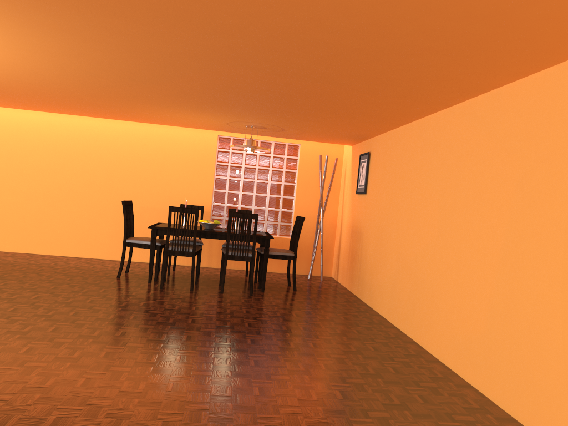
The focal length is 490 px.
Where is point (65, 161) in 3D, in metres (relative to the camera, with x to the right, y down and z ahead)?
(-2.72, -0.65, 6.14)

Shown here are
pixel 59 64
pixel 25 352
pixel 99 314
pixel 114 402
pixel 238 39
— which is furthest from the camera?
pixel 99 314

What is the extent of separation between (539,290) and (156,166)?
16.3 ft

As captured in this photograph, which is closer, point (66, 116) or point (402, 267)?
point (402, 267)

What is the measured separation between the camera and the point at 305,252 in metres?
6.53

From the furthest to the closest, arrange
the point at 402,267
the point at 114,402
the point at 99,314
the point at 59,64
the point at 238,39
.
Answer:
1. the point at 402,267
2. the point at 99,314
3. the point at 59,64
4. the point at 238,39
5. the point at 114,402

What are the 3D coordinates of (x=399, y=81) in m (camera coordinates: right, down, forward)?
(0.68, -0.77, 2.90)

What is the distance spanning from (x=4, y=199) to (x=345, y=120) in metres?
4.39

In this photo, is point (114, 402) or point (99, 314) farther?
point (99, 314)

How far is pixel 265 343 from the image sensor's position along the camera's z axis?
3.25m

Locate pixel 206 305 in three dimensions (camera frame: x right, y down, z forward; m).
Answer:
(-0.66, 0.79, 4.19)

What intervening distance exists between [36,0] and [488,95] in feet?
7.99

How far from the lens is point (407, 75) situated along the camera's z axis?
2.75 meters

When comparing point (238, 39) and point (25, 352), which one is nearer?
point (238, 39)

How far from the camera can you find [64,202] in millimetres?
6153

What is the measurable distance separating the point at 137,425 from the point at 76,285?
2.87m

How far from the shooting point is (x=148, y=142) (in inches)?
246

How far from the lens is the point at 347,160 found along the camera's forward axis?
20.7 feet

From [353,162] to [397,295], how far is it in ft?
7.51

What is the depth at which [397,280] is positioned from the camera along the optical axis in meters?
4.13

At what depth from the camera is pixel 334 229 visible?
6.56 m

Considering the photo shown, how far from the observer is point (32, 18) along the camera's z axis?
93.7 inches

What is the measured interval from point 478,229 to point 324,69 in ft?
4.26
